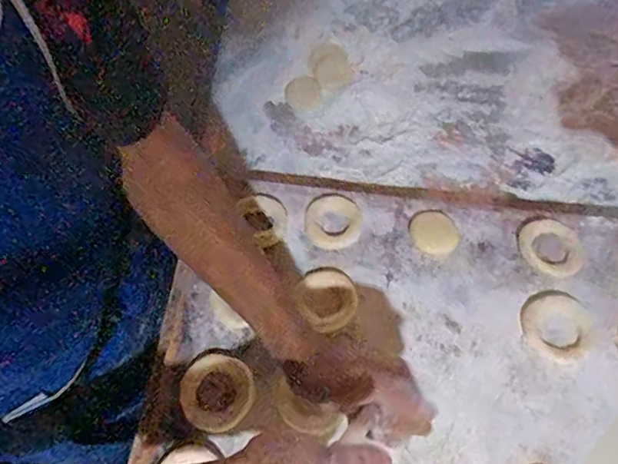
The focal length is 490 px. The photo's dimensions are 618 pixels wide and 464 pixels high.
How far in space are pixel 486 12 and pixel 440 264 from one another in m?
0.411

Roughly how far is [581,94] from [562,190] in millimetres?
148

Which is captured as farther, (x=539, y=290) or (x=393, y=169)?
(x=393, y=169)

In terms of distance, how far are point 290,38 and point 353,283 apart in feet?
1.223

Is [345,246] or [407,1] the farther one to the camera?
[407,1]

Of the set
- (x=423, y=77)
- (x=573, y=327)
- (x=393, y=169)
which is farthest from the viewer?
(x=423, y=77)

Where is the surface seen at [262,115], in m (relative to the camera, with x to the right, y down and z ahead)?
(-0.059, -0.148, 0.627)

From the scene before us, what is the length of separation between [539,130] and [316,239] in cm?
32.1

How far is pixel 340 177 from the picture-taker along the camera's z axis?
1.934ft

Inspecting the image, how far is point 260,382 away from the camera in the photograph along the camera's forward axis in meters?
0.444

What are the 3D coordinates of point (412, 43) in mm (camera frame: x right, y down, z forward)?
(142, -258, 675)

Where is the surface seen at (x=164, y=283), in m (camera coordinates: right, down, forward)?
(-0.142, 0.050, 0.484)

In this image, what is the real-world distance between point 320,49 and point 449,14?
195 mm

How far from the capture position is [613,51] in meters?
0.658

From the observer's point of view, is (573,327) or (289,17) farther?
(289,17)

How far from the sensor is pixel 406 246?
508 millimetres

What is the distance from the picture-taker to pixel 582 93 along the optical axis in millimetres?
632

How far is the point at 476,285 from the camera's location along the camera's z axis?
1.621 ft

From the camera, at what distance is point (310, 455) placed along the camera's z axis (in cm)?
28.3

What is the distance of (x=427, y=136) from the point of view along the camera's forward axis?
1.972ft

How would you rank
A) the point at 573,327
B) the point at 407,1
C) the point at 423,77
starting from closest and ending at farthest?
1. the point at 573,327
2. the point at 423,77
3. the point at 407,1

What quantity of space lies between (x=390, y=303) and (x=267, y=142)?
258 mm

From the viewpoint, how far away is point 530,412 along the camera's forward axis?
1.455ft
